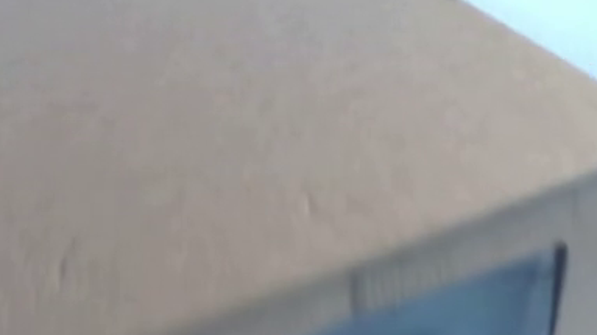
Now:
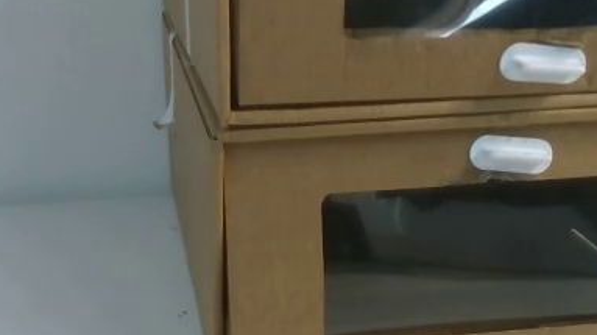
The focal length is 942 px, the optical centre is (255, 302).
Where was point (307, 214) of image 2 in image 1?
out of view
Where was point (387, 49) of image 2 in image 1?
out of view
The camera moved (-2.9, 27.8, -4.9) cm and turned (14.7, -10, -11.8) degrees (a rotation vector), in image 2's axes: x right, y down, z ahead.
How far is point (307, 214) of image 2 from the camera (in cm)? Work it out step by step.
Same point in image 1: out of view, so can't triangulate
Depth by eye ~ 41.1 cm
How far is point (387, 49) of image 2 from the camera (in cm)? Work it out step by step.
Same point in image 1: out of view, so can't triangulate
Depth by eye ~ 38.7 cm
